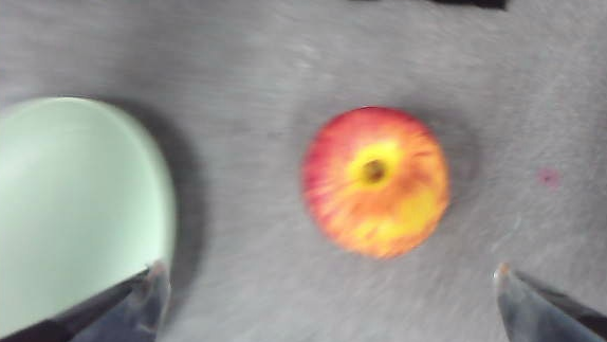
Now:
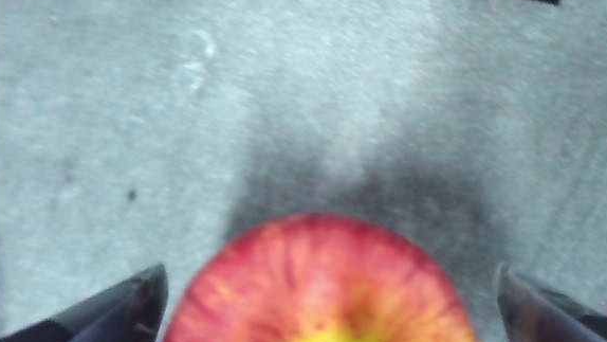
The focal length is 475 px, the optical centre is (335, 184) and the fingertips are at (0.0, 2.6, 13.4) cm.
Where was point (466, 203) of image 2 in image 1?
[456, 121]
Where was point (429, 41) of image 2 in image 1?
[433, 38]
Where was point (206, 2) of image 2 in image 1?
[309, 31]
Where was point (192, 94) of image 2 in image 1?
[305, 80]
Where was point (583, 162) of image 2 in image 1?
[521, 92]
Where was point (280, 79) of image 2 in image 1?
[353, 67]
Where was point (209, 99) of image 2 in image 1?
[315, 81]
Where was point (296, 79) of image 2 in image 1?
[361, 66]
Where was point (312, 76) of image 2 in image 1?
[370, 63]
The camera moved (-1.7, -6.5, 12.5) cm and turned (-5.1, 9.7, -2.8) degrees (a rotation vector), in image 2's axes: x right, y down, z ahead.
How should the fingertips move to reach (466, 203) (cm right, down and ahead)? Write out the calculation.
In image 1: (456, 121)
Lens distortion: small
Without the rotation = (456, 121) rotated by (5.1, -9.7, 2.8) degrees = (378, 84)
Shift in y = 84 − 203 = -119 px
Pixels from centre = 84 − 184 = -100 px
Depth = (focal length × move down − pixels from centre × move ahead) ÷ shift = (475 × (-6.5) − (-100) × 12.5) ÷ (-119) = (-3087.5 − (-1250)) ÷ (-119) = -1837.5 ÷ (-119) = 15.4 cm
Right of the camera = (x − centre x) × depth ÷ focal length = (466 − 335) × 15.4 ÷ 475 = 4.2 cm
Down from the camera = (y − centre y) × depth ÷ focal length = (203 − 184) × 15.4 ÷ 475 = 0.6 cm
Offset = (right, down, depth) − fingertips = (4.2, 0.6, 15.4) − (0.0, 2.6, 13.4) = (4.2, -2.0, 2.0) cm
Would the fingertips close on that exact spot? no
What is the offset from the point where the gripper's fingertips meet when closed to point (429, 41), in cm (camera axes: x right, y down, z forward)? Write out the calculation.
In image 1: (433, 38)
Lens distortion: small
Without the rotation = (433, 38) rotated by (5.1, -9.7, 2.8) degrees = (361, -3)
Shift in x = 361 − 429 = -68 px
Pixels from centre = 361 − 335 = 26 px
Depth = (focal length × move right − pixels from centre × move ahead) ÷ shift = (475 × (-1.7) − 26 × 12.5) ÷ (-68) = (-807.5 − 325) ÷ (-68) = -1132.5 ÷ (-68) = 16.7 cm
Right of the camera = (x − centre x) × depth ÷ focal length = (429 − 335) × 16.7 ÷ 475 = 3.3 cm
Down from the camera = (y − centre y) × depth ÷ focal length = (41 − 184) × 16.7 ÷ 475 = -5.0 cm
Offset = (right, down, depth) − fingertips = (3.3, -5.0, 16.7) − (0.0, 2.6, 13.4) = (3.3, -7.6, 3.3) cm
Would the fingertips close on that exact spot? no
